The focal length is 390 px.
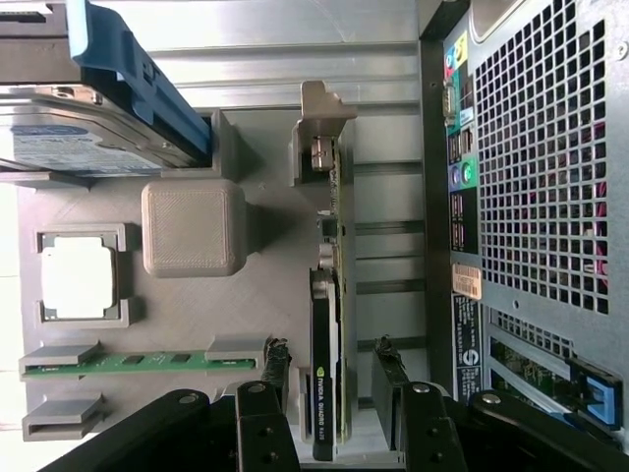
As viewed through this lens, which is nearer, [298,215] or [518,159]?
[518,159]

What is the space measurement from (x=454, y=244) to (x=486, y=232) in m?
0.04

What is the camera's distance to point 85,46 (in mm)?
92

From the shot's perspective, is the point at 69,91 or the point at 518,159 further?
the point at 518,159

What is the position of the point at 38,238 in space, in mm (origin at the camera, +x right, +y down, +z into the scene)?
(-169, -1, 235)

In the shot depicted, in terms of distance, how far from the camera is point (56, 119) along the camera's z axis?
0.12 meters

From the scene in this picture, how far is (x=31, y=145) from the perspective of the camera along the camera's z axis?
0.16 meters

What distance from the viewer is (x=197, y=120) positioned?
0.629ft

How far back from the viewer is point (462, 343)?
248 millimetres

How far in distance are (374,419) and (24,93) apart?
0.847 ft

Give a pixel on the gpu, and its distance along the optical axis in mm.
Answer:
(326, 315), 180 mm

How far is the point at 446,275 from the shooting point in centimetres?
24.6

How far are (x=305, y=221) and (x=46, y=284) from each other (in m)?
0.16

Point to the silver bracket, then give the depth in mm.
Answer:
[319, 129], 154 mm

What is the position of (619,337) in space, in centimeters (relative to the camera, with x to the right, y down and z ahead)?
(9.3, 3.0, 11.6)

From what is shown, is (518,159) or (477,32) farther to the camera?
(477,32)

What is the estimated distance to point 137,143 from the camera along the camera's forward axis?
0.16 metres

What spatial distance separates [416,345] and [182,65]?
245mm

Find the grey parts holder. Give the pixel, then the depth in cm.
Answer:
[198, 296], 25.4 cm

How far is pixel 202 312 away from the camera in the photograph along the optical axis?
25.4 cm
